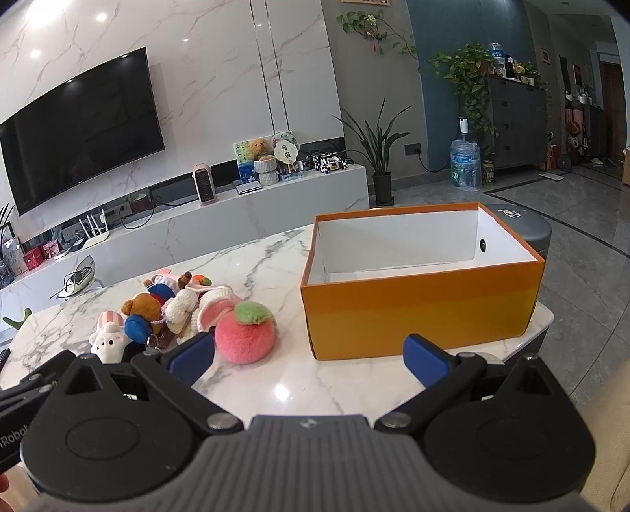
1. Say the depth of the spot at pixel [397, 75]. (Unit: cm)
about 189.3 centimeters
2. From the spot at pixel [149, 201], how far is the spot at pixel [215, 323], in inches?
about 68.7 inches
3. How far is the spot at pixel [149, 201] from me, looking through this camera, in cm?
about 171.6 centimeters
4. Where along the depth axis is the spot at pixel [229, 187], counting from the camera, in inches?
about 71.9 inches
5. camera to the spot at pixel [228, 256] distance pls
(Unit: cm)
about 58.1 centimeters
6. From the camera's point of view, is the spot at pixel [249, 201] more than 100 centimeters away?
yes
